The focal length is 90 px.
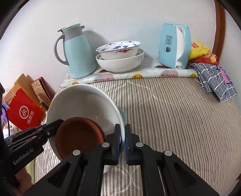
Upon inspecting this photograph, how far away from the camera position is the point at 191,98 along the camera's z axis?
0.819 feet

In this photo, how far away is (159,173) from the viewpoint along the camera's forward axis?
45 mm

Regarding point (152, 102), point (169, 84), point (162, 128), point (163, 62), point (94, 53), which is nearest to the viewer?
point (162, 128)

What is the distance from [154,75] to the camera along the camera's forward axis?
31.1 cm

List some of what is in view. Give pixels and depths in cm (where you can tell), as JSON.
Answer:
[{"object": "checked cloth", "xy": [217, 81]}, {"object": "white deep plate", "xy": [81, 99], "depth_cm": 13.6}, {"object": "fruit-print mat", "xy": [135, 75], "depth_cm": 31.2}, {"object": "blue thermos jug", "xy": [76, 52], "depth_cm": 29.4}, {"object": "blue kettle", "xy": [173, 45], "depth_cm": 26.6}]

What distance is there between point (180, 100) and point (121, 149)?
0.834 ft

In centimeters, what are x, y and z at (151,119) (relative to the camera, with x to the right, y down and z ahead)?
(7.5, 4.2, 22.6)

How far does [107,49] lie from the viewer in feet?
1.21

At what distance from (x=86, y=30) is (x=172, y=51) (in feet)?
1.29

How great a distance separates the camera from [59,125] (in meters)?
0.11

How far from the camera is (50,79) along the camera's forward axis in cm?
50.8

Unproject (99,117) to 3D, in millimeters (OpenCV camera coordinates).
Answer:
(-37, 23, 142)

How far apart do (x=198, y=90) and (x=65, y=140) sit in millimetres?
413

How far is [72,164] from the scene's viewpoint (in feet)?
0.16

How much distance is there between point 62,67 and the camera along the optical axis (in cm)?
45.6

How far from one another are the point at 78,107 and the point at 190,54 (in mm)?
503

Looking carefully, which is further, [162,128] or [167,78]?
[167,78]

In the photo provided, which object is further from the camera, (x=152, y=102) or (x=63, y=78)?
(x=63, y=78)
